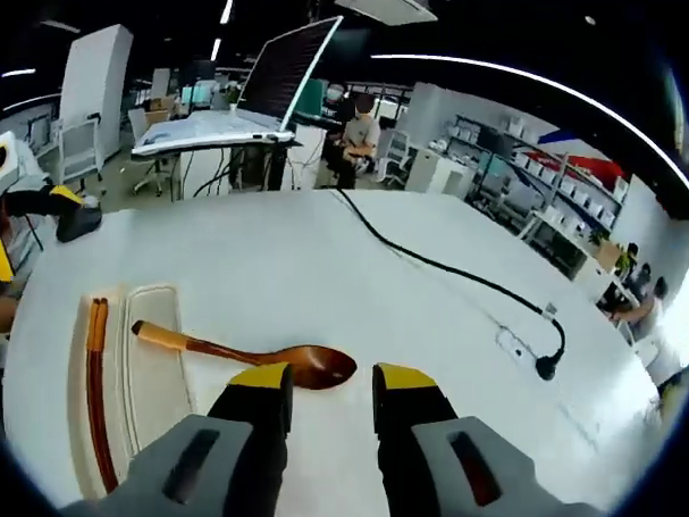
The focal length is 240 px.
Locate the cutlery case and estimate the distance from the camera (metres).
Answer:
[150, 377], 0.116 metres

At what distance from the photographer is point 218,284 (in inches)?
8.55

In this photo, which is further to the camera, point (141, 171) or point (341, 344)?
point (141, 171)

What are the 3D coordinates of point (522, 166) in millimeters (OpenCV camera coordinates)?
(3434, -1740, 3387)

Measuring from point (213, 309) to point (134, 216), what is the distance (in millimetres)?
251

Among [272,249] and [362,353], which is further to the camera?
[272,249]

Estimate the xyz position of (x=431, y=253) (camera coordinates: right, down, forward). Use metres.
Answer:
(0.147, -0.008, 0.385)

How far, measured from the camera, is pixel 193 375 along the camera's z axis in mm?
135

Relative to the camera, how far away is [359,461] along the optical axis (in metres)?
0.116

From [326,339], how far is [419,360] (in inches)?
3.51

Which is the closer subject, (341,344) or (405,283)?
(341,344)

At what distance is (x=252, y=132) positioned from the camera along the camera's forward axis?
315mm

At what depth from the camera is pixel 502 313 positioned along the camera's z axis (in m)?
0.292

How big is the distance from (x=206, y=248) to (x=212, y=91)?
378.0 centimetres

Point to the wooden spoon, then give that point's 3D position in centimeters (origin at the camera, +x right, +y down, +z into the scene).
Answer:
(252, 357), at (-6.7, 7.3, 15.7)

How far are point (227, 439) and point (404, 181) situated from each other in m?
3.546

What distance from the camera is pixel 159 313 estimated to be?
16.5cm

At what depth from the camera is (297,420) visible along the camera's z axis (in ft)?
0.437

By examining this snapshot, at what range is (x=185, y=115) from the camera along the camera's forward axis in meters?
2.556
